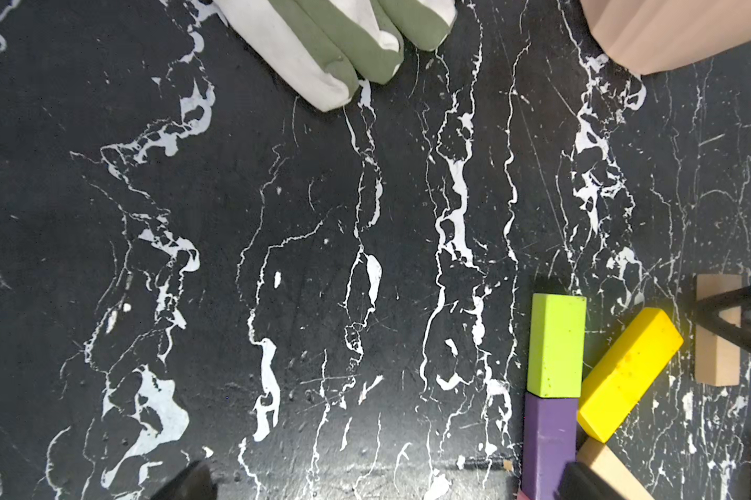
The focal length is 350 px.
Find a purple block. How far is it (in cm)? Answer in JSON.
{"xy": [548, 422], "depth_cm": 22.0}
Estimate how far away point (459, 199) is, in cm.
22.2
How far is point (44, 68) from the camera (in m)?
0.172
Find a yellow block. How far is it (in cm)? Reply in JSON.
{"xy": [615, 387], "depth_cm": 23.2}
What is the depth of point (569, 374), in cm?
22.3
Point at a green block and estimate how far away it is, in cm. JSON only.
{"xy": [558, 312], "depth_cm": 22.2}
